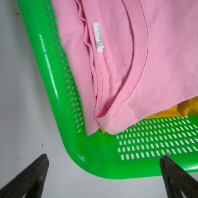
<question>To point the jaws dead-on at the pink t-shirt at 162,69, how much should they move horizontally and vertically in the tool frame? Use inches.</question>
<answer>right by 3.3 inches, then up by 1.9 inches</answer>
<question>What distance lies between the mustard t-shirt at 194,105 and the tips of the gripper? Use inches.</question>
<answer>7.0 inches</answer>
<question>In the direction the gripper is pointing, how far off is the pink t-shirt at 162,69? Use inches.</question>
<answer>3.9 inches</answer>
